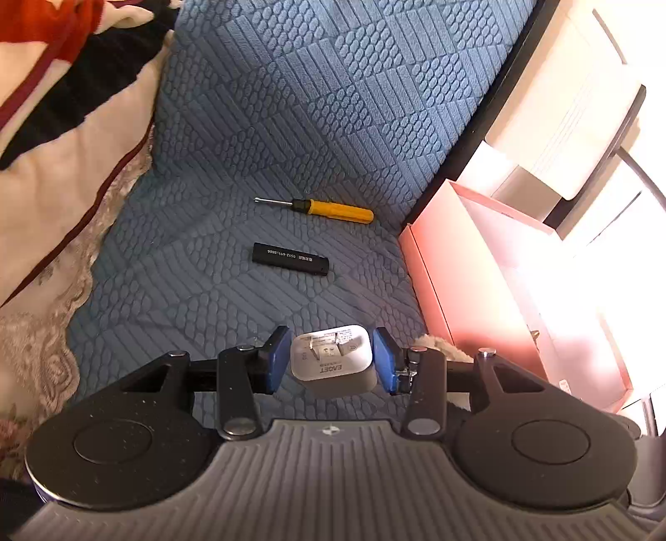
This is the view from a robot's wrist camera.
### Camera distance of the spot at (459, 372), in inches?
4 in

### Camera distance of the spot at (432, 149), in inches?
14 in

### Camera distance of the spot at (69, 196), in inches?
6 in

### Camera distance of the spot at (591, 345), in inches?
15 in

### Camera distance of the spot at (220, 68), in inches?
10 in

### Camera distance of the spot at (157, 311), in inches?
9 in

